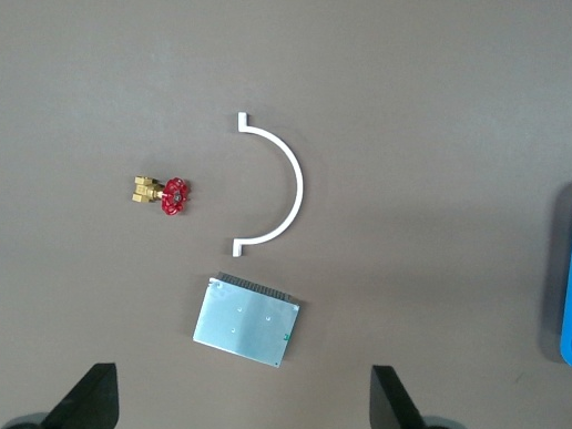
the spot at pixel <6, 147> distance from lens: 61.0 centimetres
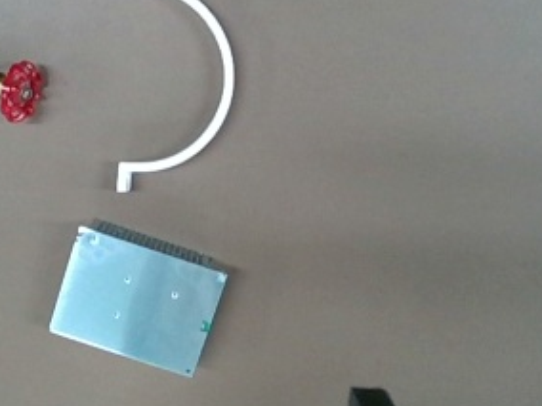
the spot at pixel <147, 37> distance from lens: 61.1 centimetres
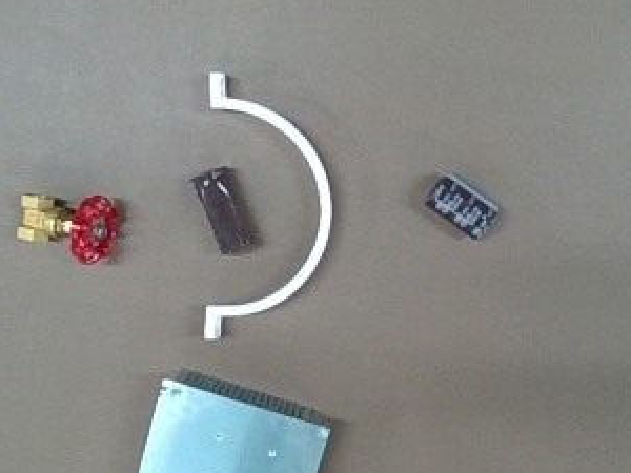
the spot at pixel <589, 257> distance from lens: 61.6 centimetres
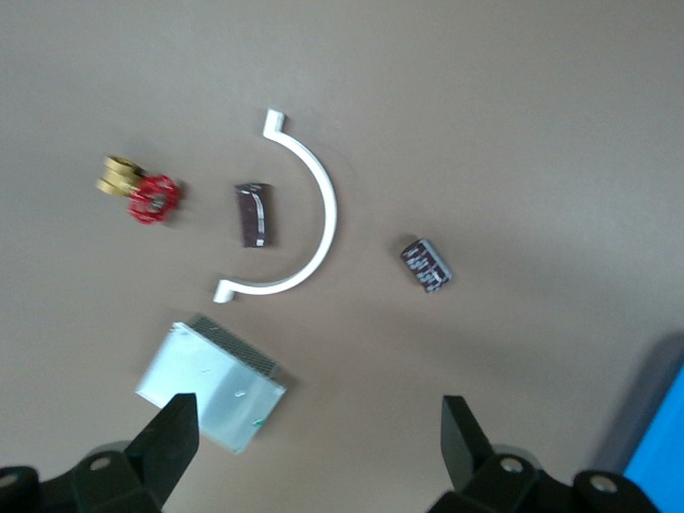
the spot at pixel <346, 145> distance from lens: 40.1 centimetres
